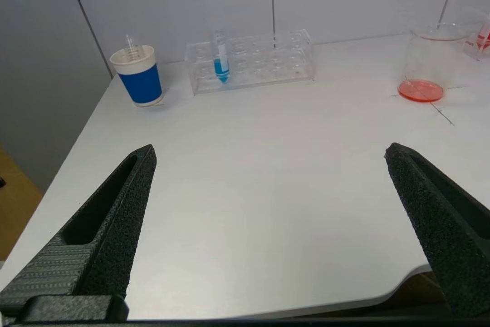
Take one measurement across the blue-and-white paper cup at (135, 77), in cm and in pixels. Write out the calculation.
Actual size ≈ 6.4 cm
Edges: (121, 80), (158, 73)
Size in pixels = √((158 - 121)² + (80 - 73)²) = 38 px
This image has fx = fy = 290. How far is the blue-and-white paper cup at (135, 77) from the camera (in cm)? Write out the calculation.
Depth = focal length × actual size / size in pixels = 290 × 6.4 / 38 = 48.8 cm
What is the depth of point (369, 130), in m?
0.436
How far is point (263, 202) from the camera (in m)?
0.357
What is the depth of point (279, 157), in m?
0.412
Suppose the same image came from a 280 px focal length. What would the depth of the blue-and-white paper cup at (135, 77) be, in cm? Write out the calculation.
Depth = focal length × actual size / size in pixels = 280 × 6.4 / 38 = 47.2 cm
